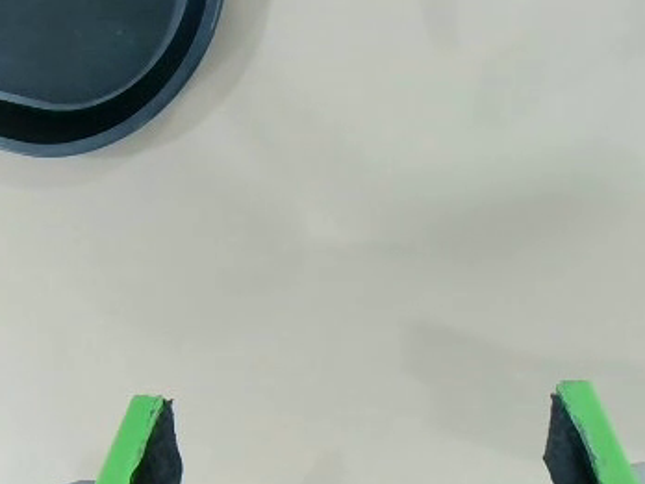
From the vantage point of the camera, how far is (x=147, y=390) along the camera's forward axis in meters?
0.240

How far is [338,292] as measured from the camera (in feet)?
0.741

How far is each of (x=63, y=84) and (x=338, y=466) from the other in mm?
168

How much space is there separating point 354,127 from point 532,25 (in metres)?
0.067

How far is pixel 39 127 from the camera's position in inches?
8.26

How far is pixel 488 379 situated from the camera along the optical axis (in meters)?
0.231

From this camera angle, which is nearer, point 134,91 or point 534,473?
point 134,91

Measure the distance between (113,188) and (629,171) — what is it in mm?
175

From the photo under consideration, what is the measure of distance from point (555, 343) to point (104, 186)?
16.6 cm

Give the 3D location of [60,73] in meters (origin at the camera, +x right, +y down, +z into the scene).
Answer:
(-0.089, -0.056, 0.210)

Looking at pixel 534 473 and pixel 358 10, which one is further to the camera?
pixel 534 473

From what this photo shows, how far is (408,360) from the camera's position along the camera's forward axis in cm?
23.1

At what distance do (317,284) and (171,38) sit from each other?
95mm

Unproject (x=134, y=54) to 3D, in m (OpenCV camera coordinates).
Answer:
(-0.062, -0.060, 0.208)

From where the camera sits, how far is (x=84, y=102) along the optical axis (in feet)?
0.697

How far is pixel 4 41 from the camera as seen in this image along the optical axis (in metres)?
0.208

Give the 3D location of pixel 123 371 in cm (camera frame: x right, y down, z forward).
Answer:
(-7.4, 4.8, 23.8)

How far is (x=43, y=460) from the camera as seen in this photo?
0.252 m

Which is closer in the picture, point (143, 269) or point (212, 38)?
point (212, 38)

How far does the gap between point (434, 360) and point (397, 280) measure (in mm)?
32

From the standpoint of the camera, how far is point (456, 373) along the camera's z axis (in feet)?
0.759
